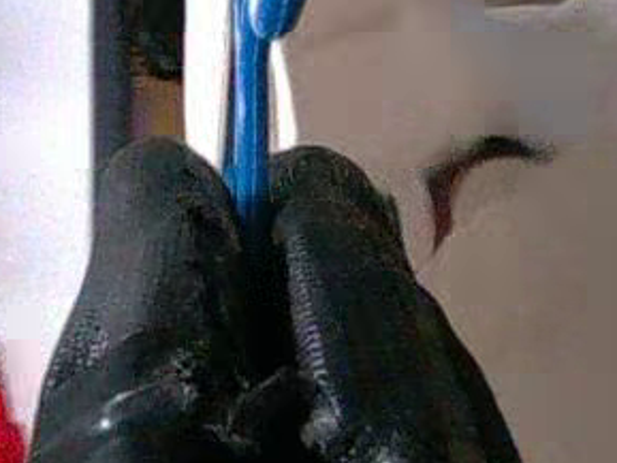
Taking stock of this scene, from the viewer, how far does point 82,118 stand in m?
0.464

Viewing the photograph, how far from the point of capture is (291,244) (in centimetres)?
7.5

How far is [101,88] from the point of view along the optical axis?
455 mm

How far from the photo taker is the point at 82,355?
6.3cm

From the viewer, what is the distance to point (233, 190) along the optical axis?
0.085m

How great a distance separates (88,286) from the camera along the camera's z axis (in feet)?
0.227

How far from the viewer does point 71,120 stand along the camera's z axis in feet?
1.594

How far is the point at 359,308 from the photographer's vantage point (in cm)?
6.8

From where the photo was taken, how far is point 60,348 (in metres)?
0.067
